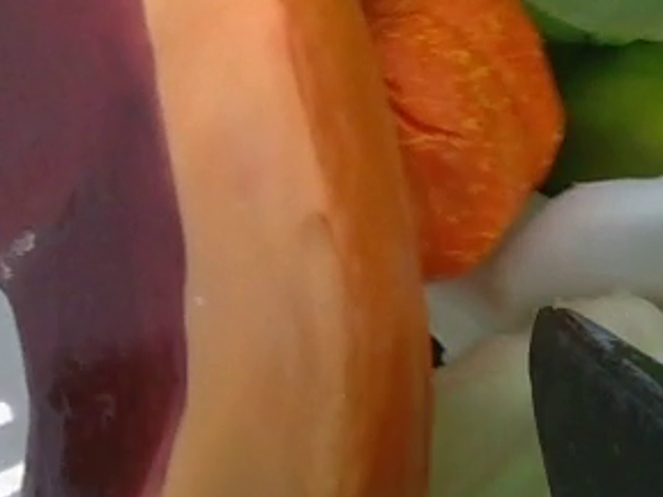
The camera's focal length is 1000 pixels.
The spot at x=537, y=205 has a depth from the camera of 19.2 cm.
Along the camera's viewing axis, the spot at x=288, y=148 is 11.8 cm out.
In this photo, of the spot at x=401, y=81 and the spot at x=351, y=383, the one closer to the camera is the spot at x=351, y=383.
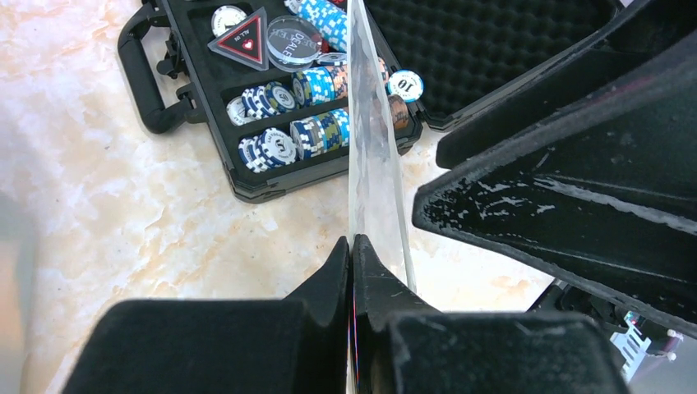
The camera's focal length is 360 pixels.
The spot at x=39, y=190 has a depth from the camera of 31.6 cm.
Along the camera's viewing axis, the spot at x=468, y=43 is 40.1 cm out.
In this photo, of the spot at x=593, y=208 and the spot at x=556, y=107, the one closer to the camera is the spot at x=593, y=208.
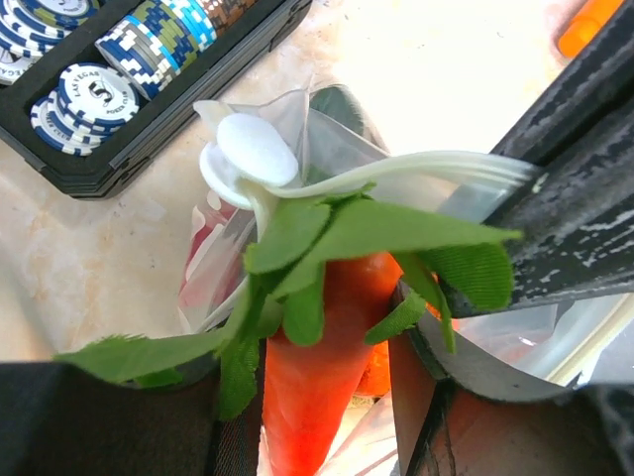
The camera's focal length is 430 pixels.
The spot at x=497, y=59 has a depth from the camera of 36.0 cm.
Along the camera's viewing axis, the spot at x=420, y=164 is 6.2 cm out.
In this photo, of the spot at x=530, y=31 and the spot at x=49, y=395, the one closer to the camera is the spot at x=49, y=395.
